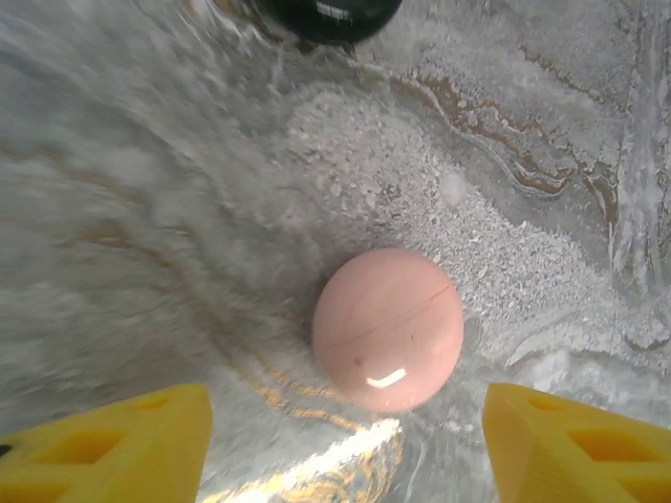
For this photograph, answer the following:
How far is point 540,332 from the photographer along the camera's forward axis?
17.3cm

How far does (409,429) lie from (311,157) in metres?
0.10

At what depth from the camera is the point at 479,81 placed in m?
0.16

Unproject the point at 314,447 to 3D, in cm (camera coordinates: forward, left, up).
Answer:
(12.8, 0.8, -6.1)

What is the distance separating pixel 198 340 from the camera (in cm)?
11.3

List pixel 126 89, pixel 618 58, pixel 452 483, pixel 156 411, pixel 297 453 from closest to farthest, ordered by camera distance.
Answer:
1. pixel 156 411
2. pixel 126 89
3. pixel 297 453
4. pixel 452 483
5. pixel 618 58

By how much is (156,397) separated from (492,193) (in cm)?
13.5

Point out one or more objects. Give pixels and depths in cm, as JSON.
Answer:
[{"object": "marble counter", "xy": [524, 158], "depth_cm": 16.9}, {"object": "pink charging case", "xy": [388, 328], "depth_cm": 11.3}]

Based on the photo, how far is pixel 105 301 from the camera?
10.3 cm

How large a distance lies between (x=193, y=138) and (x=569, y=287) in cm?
16.5

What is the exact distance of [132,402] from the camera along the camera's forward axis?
0.08 meters

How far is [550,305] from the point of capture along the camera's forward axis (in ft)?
0.58

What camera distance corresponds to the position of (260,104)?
120 millimetres

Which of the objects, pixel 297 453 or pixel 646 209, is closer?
pixel 297 453

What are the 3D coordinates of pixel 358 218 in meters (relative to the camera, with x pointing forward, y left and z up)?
(0.135, -0.006, 0.011)

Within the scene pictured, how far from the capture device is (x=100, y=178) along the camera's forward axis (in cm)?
10.2

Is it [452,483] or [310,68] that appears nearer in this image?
[310,68]

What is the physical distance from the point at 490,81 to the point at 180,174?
122 millimetres
